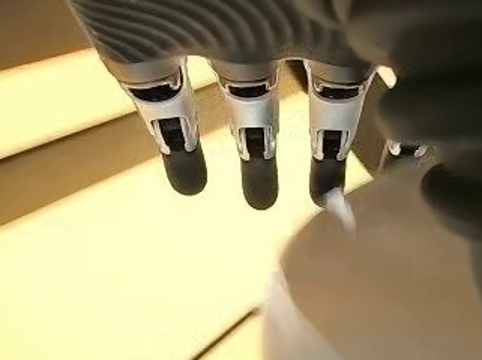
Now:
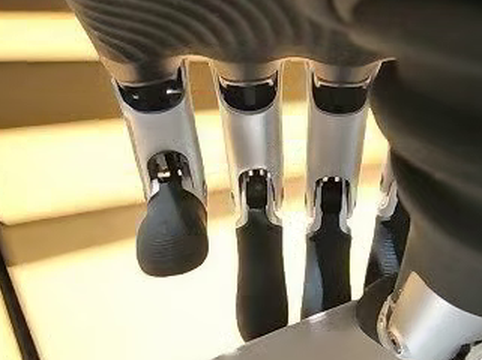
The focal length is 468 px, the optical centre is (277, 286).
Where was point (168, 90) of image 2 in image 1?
on the gripper
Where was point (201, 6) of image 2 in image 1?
on the gripper
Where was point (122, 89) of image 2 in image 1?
on the gripper
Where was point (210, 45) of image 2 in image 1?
on the gripper
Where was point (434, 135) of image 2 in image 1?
on the gripper
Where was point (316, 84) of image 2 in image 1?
on the gripper
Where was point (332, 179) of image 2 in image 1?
moved
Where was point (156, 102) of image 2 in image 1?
on the gripper
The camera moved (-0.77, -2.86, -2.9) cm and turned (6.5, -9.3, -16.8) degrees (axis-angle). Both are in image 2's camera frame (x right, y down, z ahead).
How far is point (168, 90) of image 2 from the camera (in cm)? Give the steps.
Match in image 1: it moves with the camera, so can't triangulate
Depth by eye: about 11.9 cm
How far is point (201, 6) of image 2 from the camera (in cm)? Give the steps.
Match in image 1: it moves with the camera, so can't triangulate
Depth by eye: about 7.4 cm
